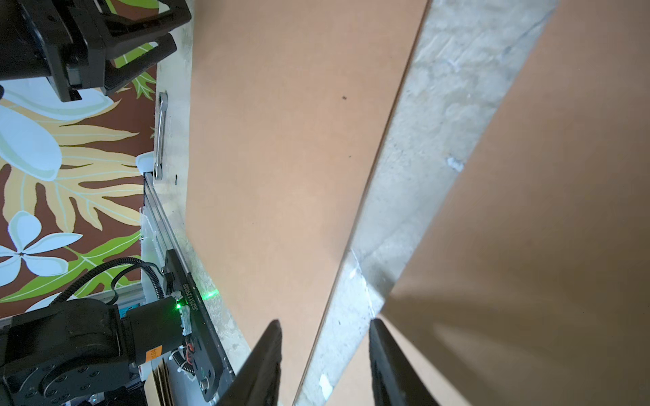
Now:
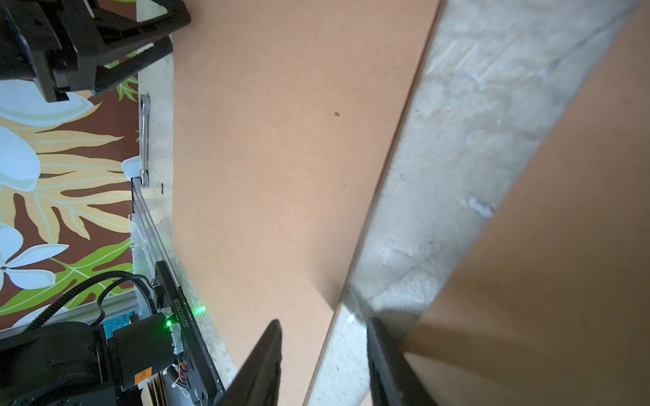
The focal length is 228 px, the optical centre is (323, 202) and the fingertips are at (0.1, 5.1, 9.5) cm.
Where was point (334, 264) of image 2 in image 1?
[339, 226]
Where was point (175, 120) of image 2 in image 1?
[192, 114]
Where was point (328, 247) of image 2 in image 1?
[334, 213]
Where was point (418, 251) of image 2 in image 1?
[408, 207]
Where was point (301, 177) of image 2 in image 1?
[311, 154]
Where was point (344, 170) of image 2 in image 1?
[350, 144]
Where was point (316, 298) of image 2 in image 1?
[322, 260]
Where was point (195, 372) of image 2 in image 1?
[202, 351]
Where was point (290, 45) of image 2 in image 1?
[304, 41]
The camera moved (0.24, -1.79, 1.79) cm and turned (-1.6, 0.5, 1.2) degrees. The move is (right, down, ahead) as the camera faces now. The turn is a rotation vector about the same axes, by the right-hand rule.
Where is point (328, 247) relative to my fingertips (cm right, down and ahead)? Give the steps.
In image 1: (334, 213)
Lens distortion: small
Without the rotation = (334, 213) rotated by (1.6, -0.5, -1.2) degrees = (332, 206)
Parallax in y = 206 - 247 = -41 px
Pixels from centre = 206 - 202 = 4 px
Depth = (focal length * move down - pixels from centre * move ahead) / parallax = (228 * (-1.79) - 4 * 1.79) / (-41) = (-408.12 - 7.16) / (-41) = -415.28 / (-41) = 10.1 cm
Right of the camera = (x - centre x) * depth / focal length = (328 - 323) * 10.1 / 228 = 0.2 cm
Down from the camera = (y - centre y) * depth / focal length = (247 - 202) * 10.1 / 228 = 2.0 cm
From the fingertips = (right, down, depth) - fingertips = (0.2, 2.0, 10.1) - (0.1, 5.1, 9.5) = (0.1, -3.1, 0.6) cm
Between the fingers? no
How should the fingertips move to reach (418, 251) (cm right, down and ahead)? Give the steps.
In image 1: (408, 207)
Lens distortion: small
Without the rotation = (408, 207) rotated by (1.6, -0.5, -1.2) degrees = (406, 199)
Parallax in y = 199 - 251 = -52 px
Pixels from centre = 199 - 202 = -3 px
Depth = (focal length * move down - pixels from centre * move ahead) / parallax = (228 * (-1.79) - (-3) * 1.79) / (-52) = (-408.12 - (-5.37)) / (-52) = -402.75 / (-52) = 7.7 cm
Right of the camera = (x - centre x) * depth / focal length = (418 - 323) * 7.7 / 228 = 3.2 cm
Down from the camera = (y - centre y) * depth / focal length = (251 - 202) * 7.7 / 228 = 1.7 cm
From the fingertips = (right, down, depth) - fingertips = (3.2, 1.7, 7.7) - (0.1, 5.1, 9.5) = (3.1, -3.4, -1.8) cm
Between the fingers? no
